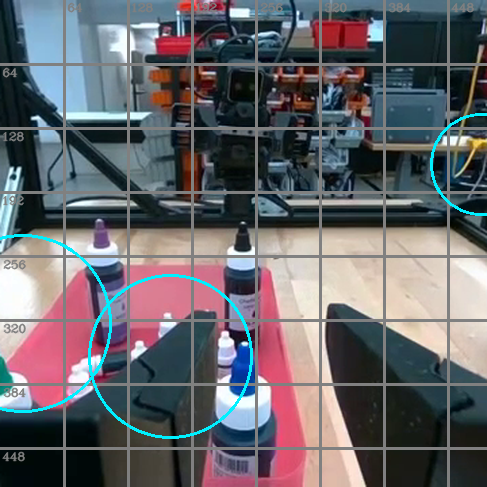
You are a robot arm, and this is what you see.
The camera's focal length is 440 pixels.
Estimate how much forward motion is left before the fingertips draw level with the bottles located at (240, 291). 10.2 inches
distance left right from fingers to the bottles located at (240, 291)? 0.1 inches left
